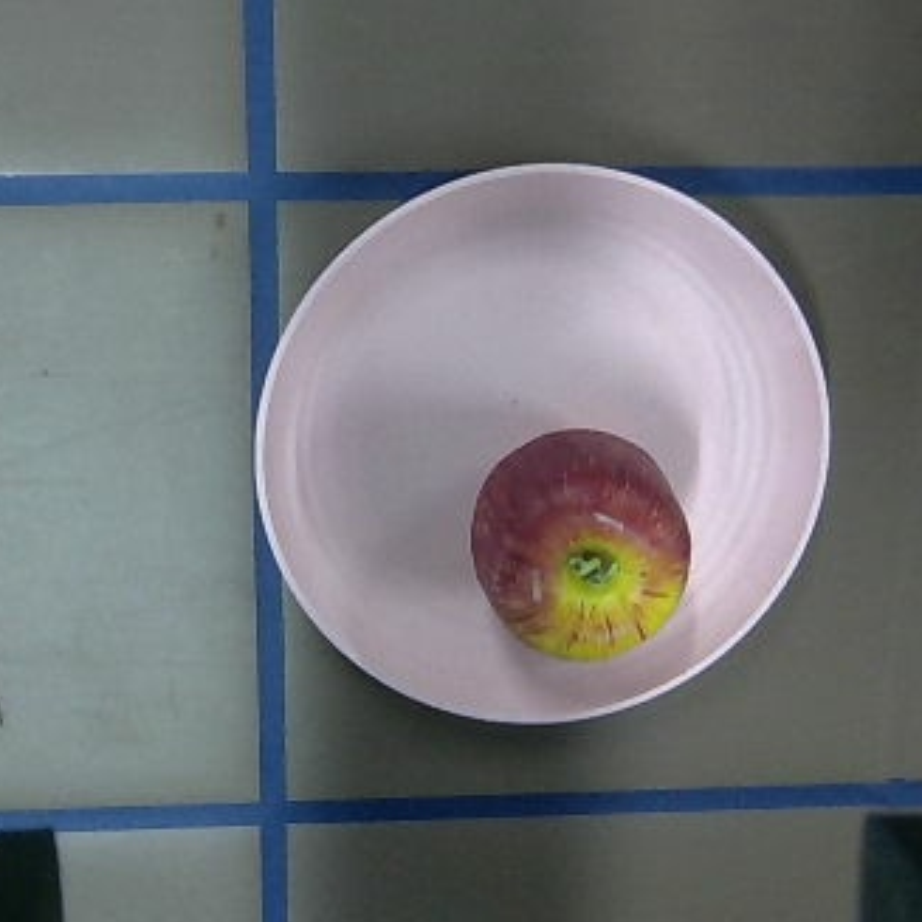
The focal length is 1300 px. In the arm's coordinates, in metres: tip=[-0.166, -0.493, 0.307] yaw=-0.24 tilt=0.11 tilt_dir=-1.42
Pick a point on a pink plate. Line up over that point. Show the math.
Pink plate: pixel (525, 303)
Where the gripper would land: (348, 371)
Error right in the image: about 0.063 m
Error up in the image: about 0.023 m
Image right, in the arm's axes = (cos(yaw), sin(yaw)) = (cos(-0.24), sin(-0.24)) = (0.971, -0.238)
Image up, in the arm's axes = (-sin(yaw), cos(yaw)) = (0.238, 0.971)
Move = error right * image right + error up * image up = 0.063 * (0.971, -0.238) + 0.023 * (0.238, 0.971) = (0.067, 0.007) m
Goal = tip + move = (-0.166, -0.493) + (0.067, 0.007) = (-0.099, -0.486) m
Length of the move = sqrt(0.067^2 + 0.007^2) = 0.067 m
Lined up to begin with (within 0.02 m)? 0.067 >= 0.02, so no
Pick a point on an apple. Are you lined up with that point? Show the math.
Apple: pixel (582, 537)
Where the gripper would land: (348, 371)
Error right in the image: about 0.071 m
Error up in the image: about -0.042 m
Image right, in the arm's axes = (cos(yaw), sin(yaw)) = (cos(-0.24), sin(-0.24)) = (0.971, -0.238)
Image up, in the arm's axes = (-sin(yaw), cos(yaw)) = (0.238, 0.971)
Move = error right * image right + error up * image up = 0.071 * (0.971, -0.238) + (-0.042) * (0.238, 0.971) = (0.059, -0.058) m
Goal = tip + move = (-0.166, -0.493) + (0.059, -0.058) = (-0.107, -0.551) m
Length of the move = sqrt(0.059^2 + (-0.058)^2) = 0.083 m
Lined up (within 0.02 m)? 0.083 >= 0.02, so no
